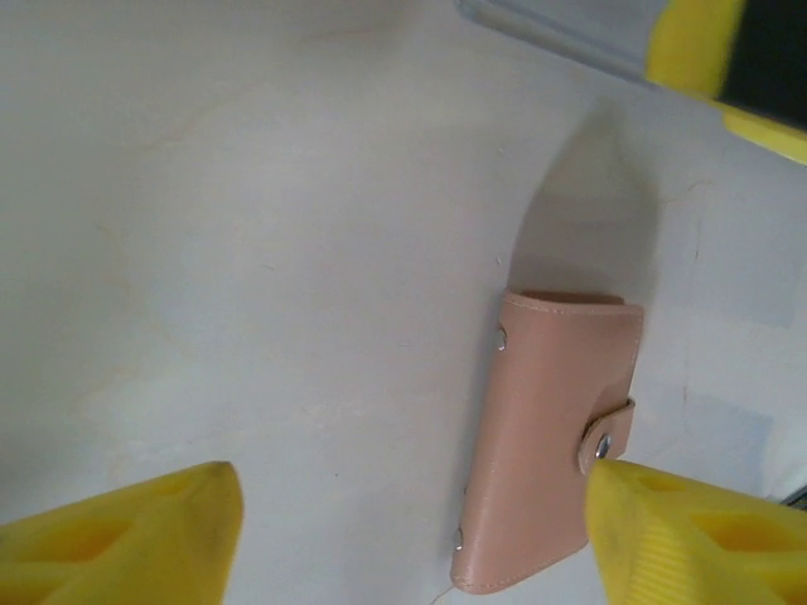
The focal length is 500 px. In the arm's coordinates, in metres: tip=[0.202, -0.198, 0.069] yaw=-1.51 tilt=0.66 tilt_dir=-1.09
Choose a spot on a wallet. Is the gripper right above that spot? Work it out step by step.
Wallet: at (559, 409)
Where the gripper would land: (298, 397)
Offset right in the image ≈ 0.087 m
Offset up in the image ≈ -0.018 m
Image right, in the arm's axes = (cos(yaw), sin(yaw)) = (cos(-1.51), sin(-1.51)) = (0.061, -0.998)
Image up, in the arm's axes = (-sin(yaw), cos(yaw)) = (0.998, 0.061)
Move = offset right * image right + offset up * image up = 0.087 * (0.061, -0.998) + (-0.018) * (0.998, 0.061) = (-0.013, -0.088) m
Goal = tip + move = (0.202, -0.198) + (-0.013, -0.088) = (0.189, -0.286) m
Length of the move = sqrt((-0.013)^2 + (-0.088)^2) = 0.089 m
Lined up (within 0.02 m)? 0.089 >= 0.02, so no
